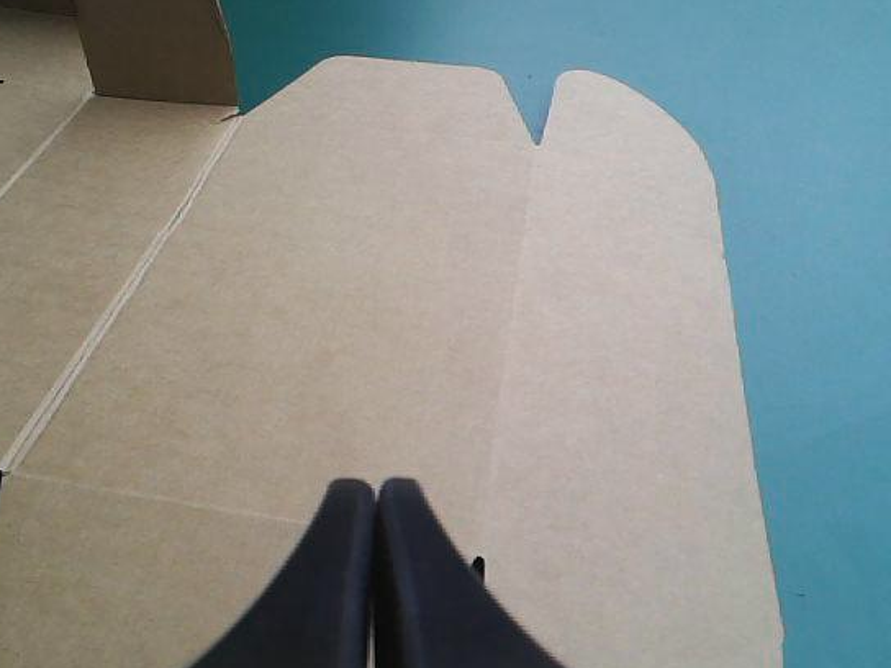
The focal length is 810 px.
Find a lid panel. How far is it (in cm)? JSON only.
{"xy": [385, 282], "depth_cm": 39.5}
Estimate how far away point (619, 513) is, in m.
0.305
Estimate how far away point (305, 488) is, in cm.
31.1
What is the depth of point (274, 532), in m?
0.297
